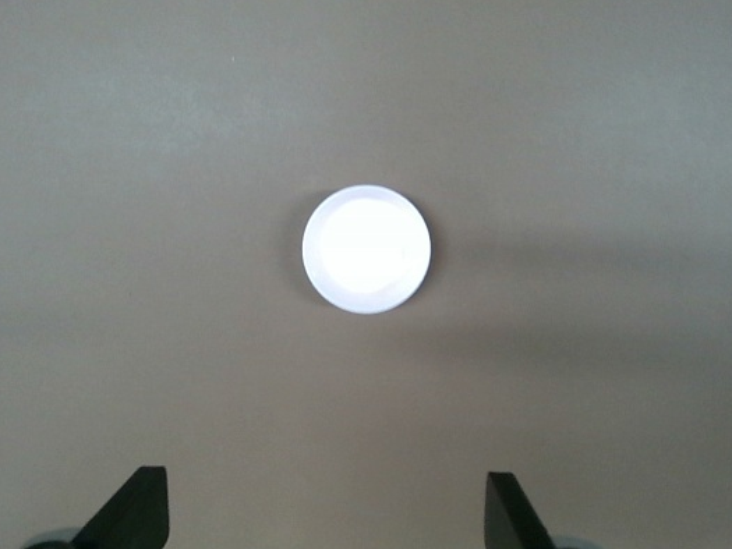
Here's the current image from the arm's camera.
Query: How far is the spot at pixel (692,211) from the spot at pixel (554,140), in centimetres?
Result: 15.7 cm
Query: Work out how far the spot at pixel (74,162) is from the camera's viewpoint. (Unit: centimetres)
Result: 53.6 cm
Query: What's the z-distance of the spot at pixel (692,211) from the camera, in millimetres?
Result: 539 mm
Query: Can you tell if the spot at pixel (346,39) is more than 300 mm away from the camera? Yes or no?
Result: yes
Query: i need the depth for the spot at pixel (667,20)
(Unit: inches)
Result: 20.1 in
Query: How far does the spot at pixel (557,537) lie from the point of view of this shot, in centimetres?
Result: 59.8 cm
